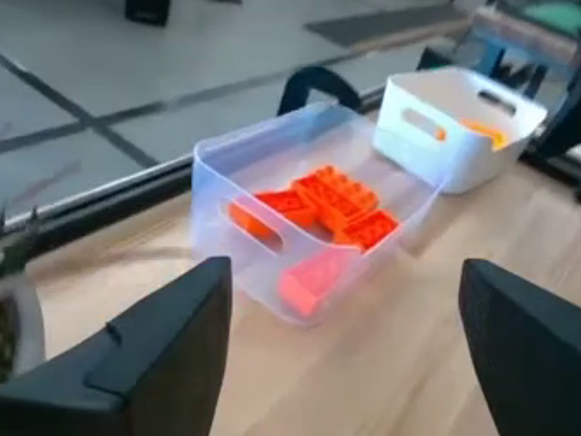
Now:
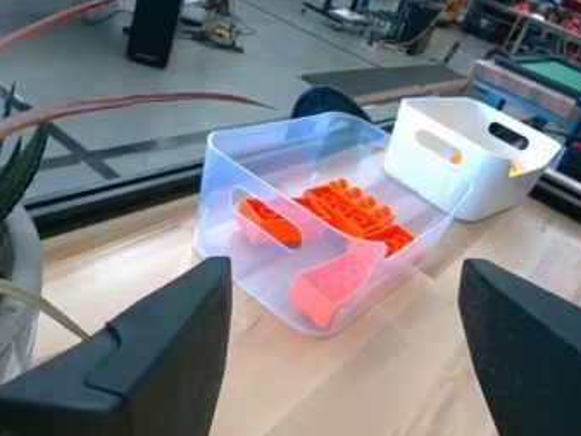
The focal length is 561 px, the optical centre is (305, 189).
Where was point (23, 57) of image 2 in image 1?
[22, 24]
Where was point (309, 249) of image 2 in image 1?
[291, 251]
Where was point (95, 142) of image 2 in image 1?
[100, 107]
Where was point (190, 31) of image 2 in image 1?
out of view
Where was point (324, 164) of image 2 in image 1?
[314, 147]
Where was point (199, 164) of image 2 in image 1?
[192, 161]
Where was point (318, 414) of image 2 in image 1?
[303, 400]
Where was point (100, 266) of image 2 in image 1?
[105, 274]
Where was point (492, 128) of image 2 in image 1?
[481, 95]
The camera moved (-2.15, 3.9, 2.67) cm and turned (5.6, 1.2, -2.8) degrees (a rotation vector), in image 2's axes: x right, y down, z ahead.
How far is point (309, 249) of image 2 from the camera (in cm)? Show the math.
Match in image 1: (291, 251)
Lens distortion: small
Corrected for the turn = (291, 251) rotated by (-5.6, -1.2, 2.8) degrees = (274, 306)
Disparity in y = 306 - 249 = 57 px
Pixels from centre = 306 - 189 = 117 px
Depth = (focal length * move down - pixels from centre * move ahead) / disparity = (561 * 3.9 - 117 * 2.67) / 57 = (2187.9 - 312.39) / 57 = 1875.51 / 57 = 32.9 cm
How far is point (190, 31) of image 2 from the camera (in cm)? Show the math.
Match in image 1: out of view, so can't triangulate
Depth by eye ~ 421.2 cm
